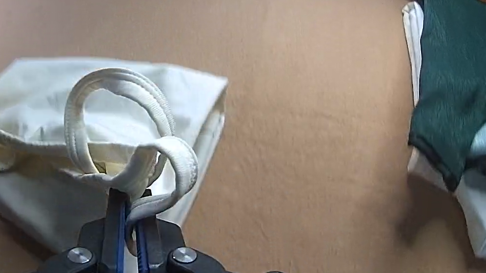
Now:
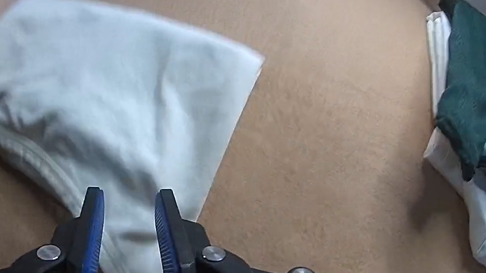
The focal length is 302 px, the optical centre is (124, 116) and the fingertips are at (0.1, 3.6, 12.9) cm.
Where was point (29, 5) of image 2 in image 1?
[19, 69]
